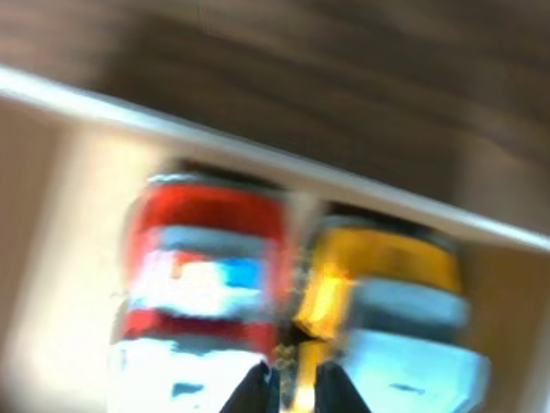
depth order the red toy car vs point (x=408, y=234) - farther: point (x=408, y=234)
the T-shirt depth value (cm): can't see any T-shirt
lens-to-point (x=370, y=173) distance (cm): 24.0
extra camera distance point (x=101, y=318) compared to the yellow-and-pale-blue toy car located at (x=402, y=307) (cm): 6.5
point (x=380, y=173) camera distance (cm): 24.0
